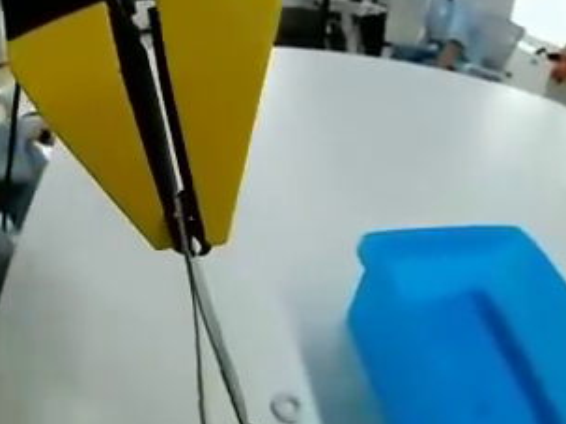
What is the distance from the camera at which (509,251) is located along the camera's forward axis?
21.2 cm

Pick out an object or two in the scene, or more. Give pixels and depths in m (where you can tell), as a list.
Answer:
- tweezers (206, 314)
- blue container (501, 398): 0.173 m

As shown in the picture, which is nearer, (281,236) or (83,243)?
(83,243)

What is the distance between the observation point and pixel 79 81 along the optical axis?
0.057 meters

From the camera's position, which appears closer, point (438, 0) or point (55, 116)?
point (55, 116)

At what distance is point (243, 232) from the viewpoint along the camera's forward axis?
10.02 inches

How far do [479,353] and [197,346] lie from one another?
156 mm

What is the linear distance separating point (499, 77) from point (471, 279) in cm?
220.6

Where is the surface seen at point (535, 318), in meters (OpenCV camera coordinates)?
(0.148, 0.056, 0.189)

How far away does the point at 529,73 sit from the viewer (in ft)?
8.184

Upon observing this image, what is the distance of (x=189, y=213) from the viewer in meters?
0.069

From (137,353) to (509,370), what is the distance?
20.4cm

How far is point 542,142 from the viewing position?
0.541 meters

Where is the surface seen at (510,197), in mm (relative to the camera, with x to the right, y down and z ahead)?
(238, -21, 362)

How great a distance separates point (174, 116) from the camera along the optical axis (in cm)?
6.1

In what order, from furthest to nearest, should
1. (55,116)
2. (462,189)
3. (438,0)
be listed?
(438,0), (462,189), (55,116)

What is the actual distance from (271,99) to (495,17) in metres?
2.135

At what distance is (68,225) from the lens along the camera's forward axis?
23.4cm
